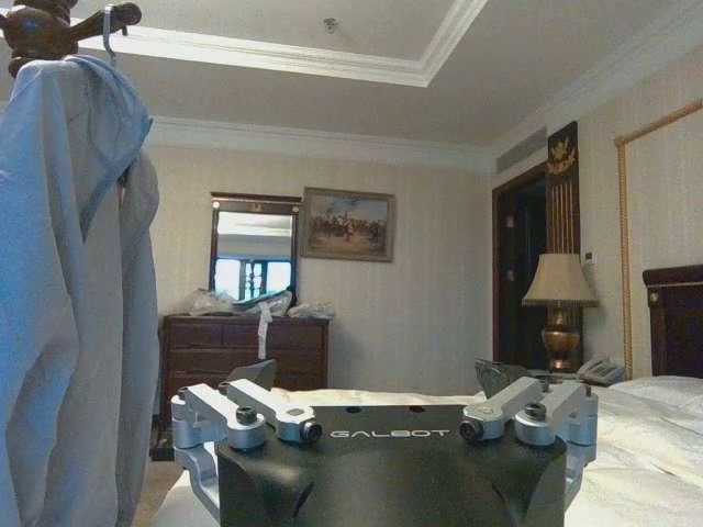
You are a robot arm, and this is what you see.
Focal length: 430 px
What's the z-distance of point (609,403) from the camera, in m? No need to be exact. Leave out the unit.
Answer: 1.48
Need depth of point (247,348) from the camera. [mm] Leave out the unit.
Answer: 3136
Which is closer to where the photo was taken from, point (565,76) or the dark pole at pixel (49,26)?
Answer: dark pole at pixel (49,26)
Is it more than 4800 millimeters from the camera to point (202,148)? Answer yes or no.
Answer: No
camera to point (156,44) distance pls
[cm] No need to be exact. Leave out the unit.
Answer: 268
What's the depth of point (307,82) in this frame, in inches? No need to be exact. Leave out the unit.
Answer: 119
